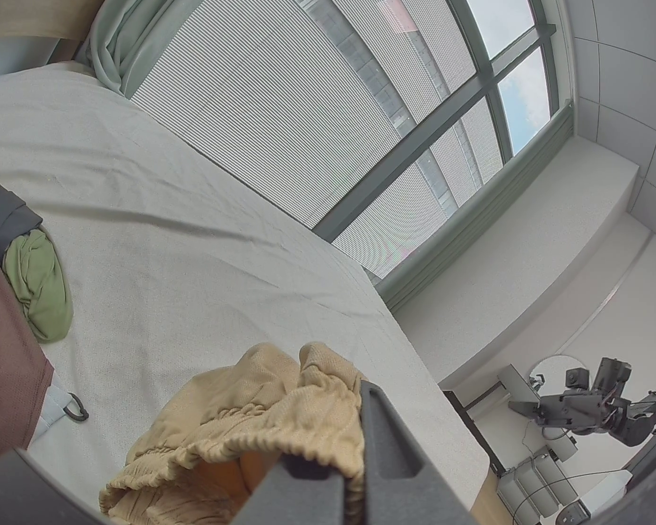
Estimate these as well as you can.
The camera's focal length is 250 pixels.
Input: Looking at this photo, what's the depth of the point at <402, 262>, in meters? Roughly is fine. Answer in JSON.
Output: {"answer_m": 1.91}
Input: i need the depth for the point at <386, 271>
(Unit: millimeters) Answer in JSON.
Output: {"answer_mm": 1983}
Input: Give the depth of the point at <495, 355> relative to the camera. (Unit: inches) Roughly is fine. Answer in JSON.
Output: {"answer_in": 79}
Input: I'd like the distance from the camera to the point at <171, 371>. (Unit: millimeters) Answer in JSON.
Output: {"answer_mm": 291}
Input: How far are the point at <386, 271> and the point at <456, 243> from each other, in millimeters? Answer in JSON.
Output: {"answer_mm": 645}
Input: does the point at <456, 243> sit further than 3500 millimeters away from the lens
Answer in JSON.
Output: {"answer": false}
